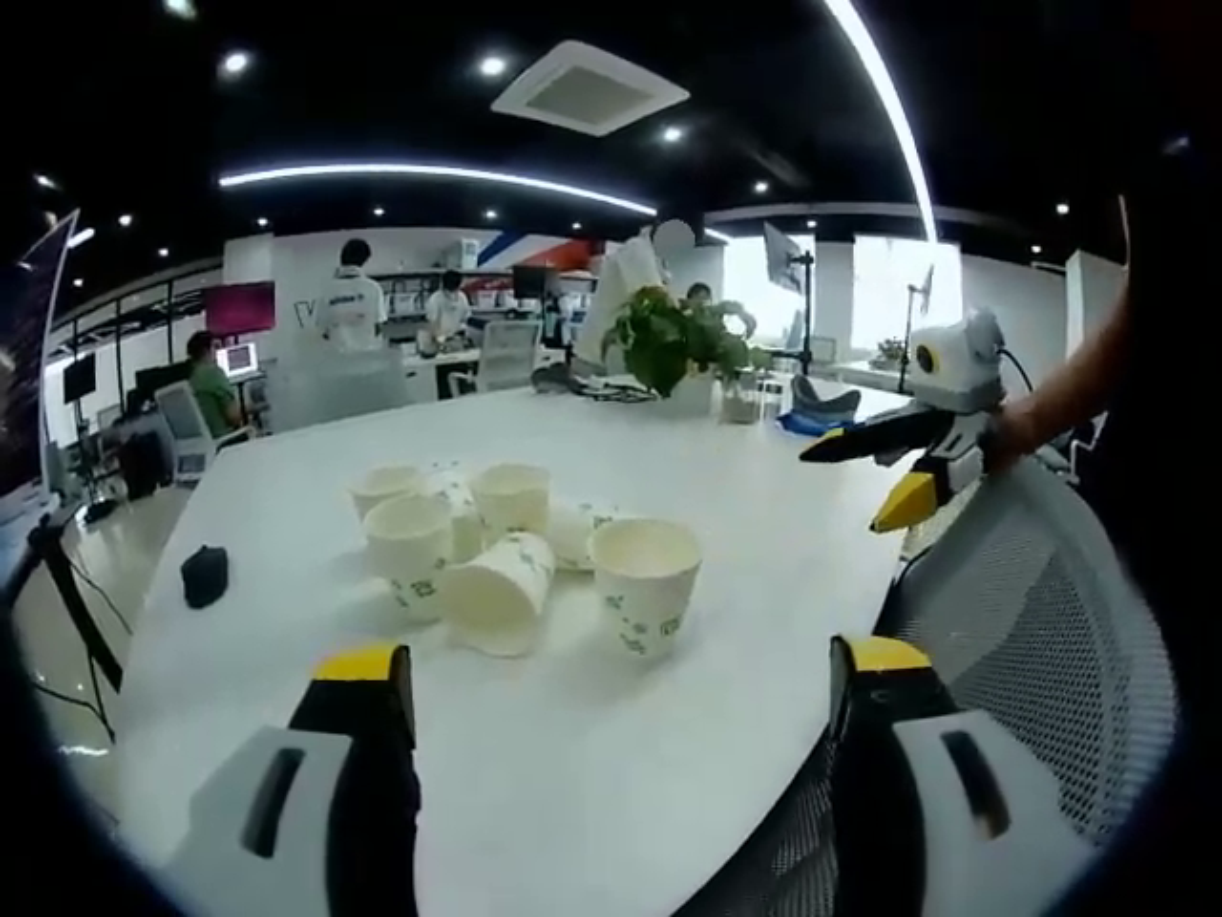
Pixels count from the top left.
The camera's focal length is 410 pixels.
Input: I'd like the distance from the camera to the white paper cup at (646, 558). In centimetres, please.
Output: 27.0 cm
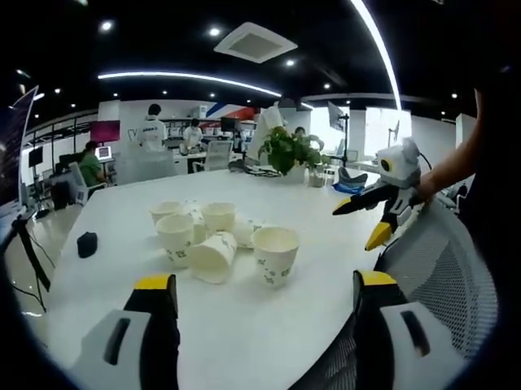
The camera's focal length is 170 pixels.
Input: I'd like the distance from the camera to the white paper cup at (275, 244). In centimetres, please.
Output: 27.0 cm
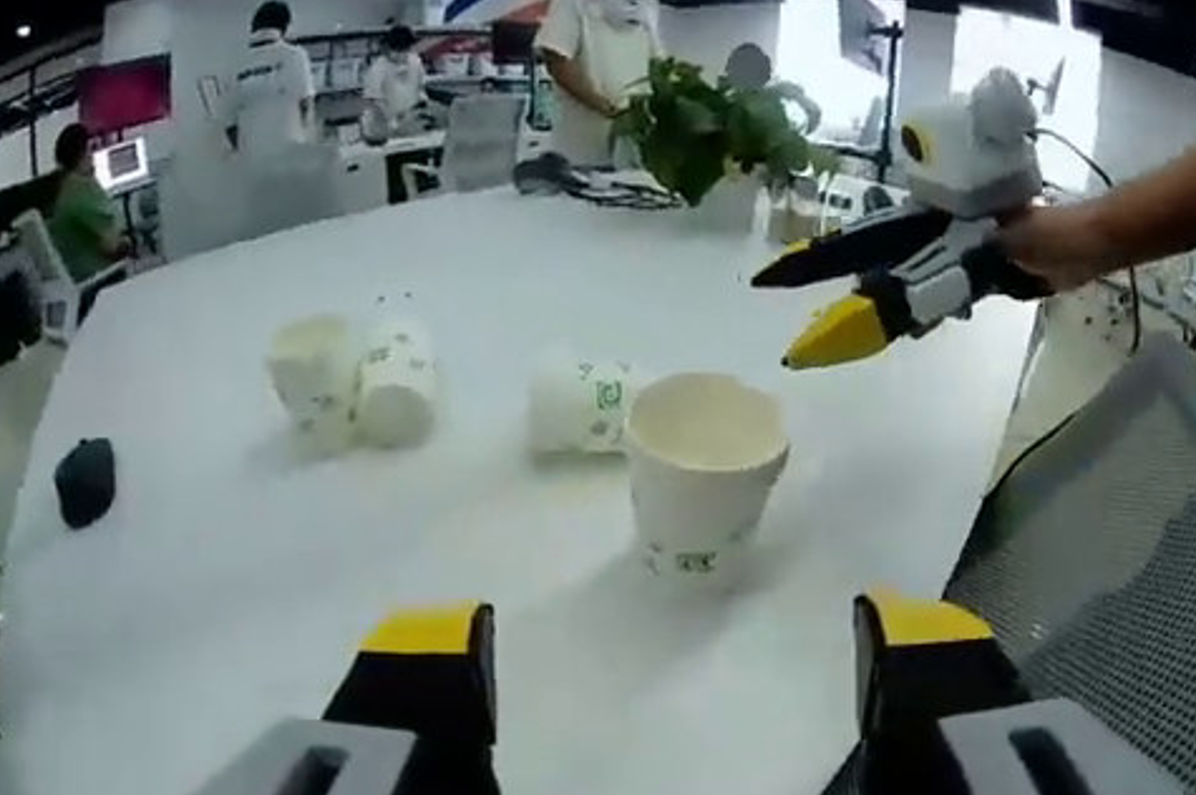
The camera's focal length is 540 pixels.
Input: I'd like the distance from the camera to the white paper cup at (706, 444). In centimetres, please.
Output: 25.1 cm
